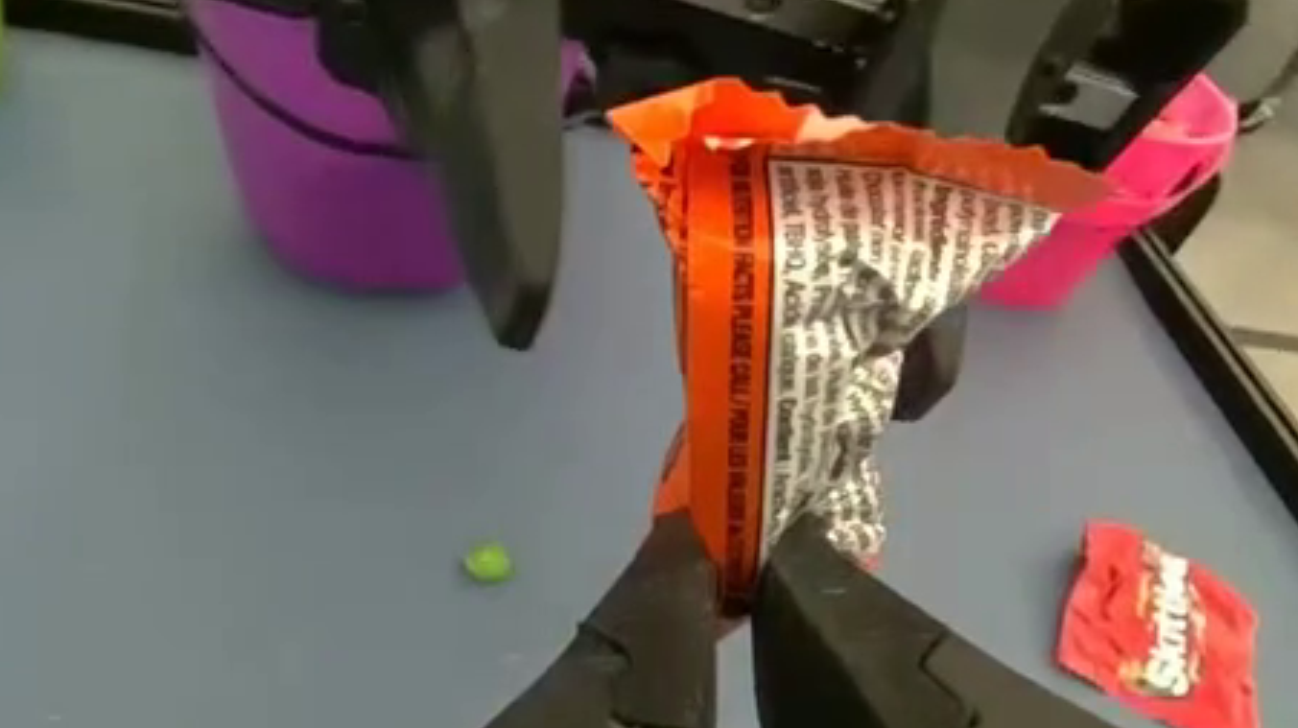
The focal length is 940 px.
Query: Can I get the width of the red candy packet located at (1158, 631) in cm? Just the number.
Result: 7.4
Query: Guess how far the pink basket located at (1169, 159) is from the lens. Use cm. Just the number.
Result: 42.2
